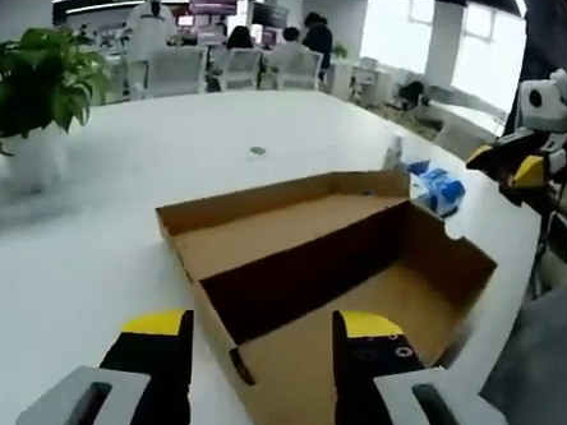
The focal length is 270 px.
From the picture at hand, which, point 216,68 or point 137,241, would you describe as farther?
point 216,68

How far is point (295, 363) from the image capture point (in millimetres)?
230

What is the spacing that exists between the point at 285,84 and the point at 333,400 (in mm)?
3023

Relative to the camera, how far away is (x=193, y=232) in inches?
12.83

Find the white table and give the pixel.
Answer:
[4,296]

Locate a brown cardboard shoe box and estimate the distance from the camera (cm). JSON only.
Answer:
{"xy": [322, 272], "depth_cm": 29.0}

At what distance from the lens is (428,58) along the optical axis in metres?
3.84

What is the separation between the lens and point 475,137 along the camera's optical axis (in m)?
1.90

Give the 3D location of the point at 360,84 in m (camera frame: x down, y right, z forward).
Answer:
(-2.136, 1.357, 4.118)

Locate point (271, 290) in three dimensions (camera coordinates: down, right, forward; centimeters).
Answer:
(7.4, -1.1, 25.1)

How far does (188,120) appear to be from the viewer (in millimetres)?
719

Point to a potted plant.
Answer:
(30,93)

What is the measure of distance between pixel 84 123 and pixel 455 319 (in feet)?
2.25

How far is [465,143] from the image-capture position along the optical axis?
2038 mm

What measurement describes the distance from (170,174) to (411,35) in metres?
5.46

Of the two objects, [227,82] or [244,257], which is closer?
[244,257]

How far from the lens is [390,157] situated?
1.629 feet

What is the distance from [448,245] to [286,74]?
287.8 centimetres

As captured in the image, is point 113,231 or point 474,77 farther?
point 474,77

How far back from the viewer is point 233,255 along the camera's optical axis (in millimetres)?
236
